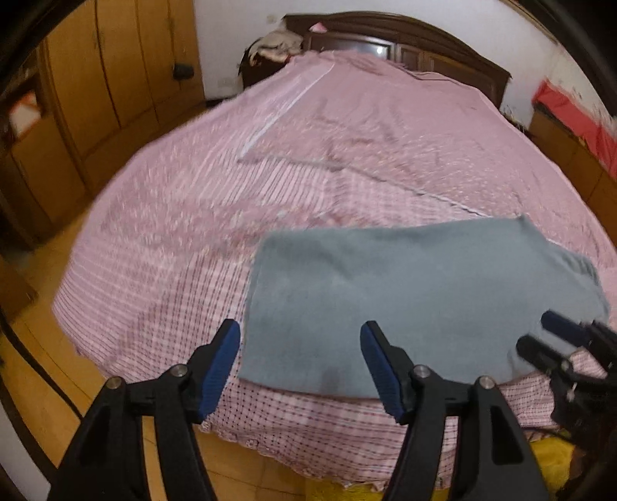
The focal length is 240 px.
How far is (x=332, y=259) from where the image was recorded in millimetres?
202

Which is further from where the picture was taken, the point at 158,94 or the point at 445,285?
the point at 158,94

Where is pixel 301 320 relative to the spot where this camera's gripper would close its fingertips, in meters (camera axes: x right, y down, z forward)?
(0.001, 0.008, 0.043)

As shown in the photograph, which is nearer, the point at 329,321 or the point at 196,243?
the point at 329,321

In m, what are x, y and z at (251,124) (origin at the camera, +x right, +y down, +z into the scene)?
(-0.096, -0.267, 0.394)

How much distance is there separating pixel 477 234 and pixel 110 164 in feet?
5.975

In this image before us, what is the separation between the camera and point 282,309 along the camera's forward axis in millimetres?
180

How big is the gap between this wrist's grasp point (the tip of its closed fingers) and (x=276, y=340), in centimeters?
4.5

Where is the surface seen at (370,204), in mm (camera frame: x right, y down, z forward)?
(75, -63, 242)

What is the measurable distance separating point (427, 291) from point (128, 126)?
1.898m

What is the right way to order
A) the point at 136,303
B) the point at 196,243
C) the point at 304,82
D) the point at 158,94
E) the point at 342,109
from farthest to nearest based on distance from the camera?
the point at 158,94 → the point at 304,82 → the point at 342,109 → the point at 196,243 → the point at 136,303

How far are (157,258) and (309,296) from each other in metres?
0.155

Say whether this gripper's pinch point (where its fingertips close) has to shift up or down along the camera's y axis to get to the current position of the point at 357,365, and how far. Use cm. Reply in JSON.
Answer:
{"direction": "down", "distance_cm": 3.8}

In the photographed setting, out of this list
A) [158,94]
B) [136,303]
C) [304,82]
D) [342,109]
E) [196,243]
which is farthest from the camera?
[158,94]

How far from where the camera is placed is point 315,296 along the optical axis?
0.605 ft

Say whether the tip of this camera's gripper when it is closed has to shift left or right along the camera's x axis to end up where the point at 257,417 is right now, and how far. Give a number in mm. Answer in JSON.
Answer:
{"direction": "left", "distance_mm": 30}

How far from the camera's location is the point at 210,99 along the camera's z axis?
191.0cm

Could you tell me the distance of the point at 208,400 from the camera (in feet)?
0.220

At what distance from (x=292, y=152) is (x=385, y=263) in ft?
0.693

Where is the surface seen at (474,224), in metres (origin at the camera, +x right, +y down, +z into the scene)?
(0.211, -0.047, 0.228)

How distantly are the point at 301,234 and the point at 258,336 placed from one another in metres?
0.100

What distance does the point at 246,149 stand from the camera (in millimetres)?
319

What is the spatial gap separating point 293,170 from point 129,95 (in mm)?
1761

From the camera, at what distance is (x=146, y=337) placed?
0.536 feet

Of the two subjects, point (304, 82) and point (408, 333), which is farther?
point (304, 82)

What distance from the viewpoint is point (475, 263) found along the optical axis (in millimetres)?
198

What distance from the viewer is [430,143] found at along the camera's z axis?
374mm
